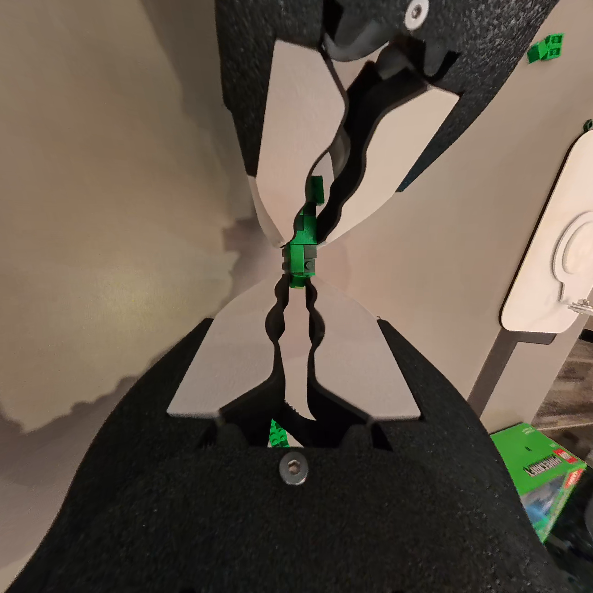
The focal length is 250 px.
Going straight from the surface at x=12, y=7 to the surface at x=87, y=458 covers 20.2 cm.
The picture puts the surface at x=564, y=342 at a depth of 37.8 cm.
Measured from the camera, the surface at x=12, y=7 is 11.7 cm away.
Subtracting the depth of the surface at x=87, y=458 from that of the surface at x=585, y=268 gives 25.8 cm.
The range from the camera to the surface at x=485, y=275 is 27.7 cm.
